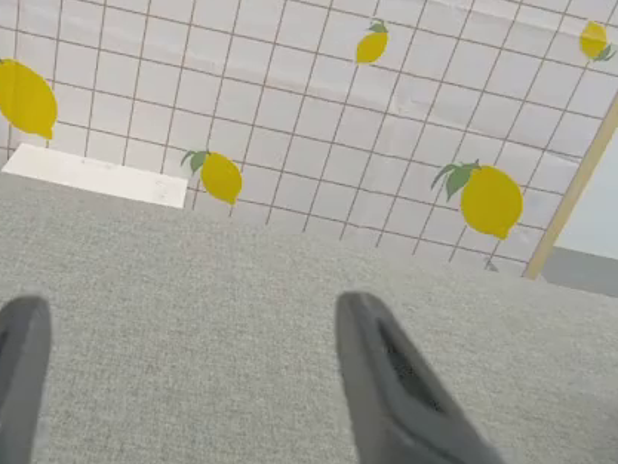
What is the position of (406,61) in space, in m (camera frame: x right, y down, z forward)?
(0.105, -0.195, 0.866)

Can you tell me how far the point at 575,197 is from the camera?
96.5 centimetres

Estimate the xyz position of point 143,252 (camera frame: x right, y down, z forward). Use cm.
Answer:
(-8.1, 0.9, 34.5)

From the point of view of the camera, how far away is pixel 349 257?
41.4 cm

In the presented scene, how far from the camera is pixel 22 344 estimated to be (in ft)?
0.29

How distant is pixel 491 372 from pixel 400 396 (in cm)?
25.9

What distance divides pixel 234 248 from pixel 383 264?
0.297 feet

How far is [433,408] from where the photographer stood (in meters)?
0.09

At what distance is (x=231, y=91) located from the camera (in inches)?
33.98

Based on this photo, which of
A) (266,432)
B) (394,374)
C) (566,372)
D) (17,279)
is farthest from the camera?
(566,372)

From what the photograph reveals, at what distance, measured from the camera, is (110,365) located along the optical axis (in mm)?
264

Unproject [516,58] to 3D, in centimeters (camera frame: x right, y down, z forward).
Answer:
(22.5, -19.5, 87.5)

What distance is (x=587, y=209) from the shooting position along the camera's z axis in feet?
3.82

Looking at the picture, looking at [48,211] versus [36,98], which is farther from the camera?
[36,98]

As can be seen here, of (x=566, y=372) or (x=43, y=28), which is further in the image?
(x=43, y=28)

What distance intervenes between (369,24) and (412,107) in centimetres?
11.3

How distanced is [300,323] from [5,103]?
66.7 cm

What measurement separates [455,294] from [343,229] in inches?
21.93

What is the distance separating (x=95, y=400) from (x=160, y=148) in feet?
2.22

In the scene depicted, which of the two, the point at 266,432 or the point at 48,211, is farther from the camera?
the point at 48,211

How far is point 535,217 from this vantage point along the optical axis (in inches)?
38.49

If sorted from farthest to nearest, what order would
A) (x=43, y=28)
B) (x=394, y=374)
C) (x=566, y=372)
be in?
(x=43, y=28) → (x=566, y=372) → (x=394, y=374)

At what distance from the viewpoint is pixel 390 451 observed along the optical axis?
8.5 centimetres
